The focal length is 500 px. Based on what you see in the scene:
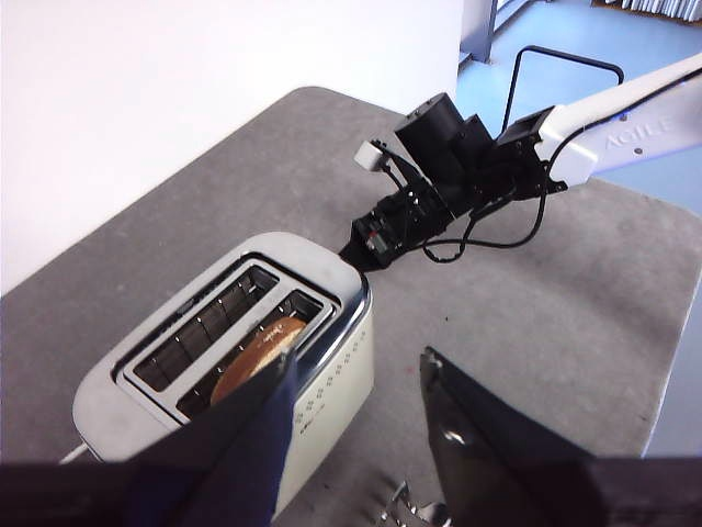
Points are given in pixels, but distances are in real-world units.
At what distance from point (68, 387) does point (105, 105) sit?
0.39 metres

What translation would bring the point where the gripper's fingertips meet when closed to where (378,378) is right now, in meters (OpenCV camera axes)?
(0.024, 0.109, 0.461)

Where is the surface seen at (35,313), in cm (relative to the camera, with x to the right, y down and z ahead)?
(-43.8, 6.7, 67.7)

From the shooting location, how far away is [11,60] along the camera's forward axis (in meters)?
0.58

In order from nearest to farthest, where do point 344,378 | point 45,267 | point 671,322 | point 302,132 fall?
1. point 344,378
2. point 671,322
3. point 45,267
4. point 302,132

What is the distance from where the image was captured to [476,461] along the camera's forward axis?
0.09 m

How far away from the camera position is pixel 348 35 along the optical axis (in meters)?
1.13

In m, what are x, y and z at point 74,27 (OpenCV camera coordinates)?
(-0.360, -0.299, 0.631)

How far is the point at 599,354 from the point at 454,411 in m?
0.57

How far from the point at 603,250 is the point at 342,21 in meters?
0.74

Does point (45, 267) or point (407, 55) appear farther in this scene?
point (407, 55)

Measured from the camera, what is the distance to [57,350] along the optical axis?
0.64 m

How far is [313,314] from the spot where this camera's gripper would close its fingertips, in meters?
0.33

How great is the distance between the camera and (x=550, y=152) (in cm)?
46.2

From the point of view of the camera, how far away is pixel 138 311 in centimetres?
67.1

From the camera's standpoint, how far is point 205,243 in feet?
2.47

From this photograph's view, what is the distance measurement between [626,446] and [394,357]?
265 millimetres

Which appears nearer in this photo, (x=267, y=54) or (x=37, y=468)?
(x=37, y=468)

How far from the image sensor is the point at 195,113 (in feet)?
2.81

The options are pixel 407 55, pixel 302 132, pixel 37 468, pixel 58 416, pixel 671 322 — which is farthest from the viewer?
pixel 407 55

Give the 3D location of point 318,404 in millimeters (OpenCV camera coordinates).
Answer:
(-35, 121, 431)

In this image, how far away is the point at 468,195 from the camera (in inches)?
21.56

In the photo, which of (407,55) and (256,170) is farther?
(407,55)

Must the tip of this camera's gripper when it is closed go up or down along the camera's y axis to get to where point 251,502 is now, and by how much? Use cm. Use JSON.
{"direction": "down", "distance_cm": 1.8}

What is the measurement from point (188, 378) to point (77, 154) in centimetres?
47.3

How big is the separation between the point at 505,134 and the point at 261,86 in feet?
1.98

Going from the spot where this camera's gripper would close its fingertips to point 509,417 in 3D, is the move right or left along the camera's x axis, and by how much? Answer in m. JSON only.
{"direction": "right", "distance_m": 0.028}
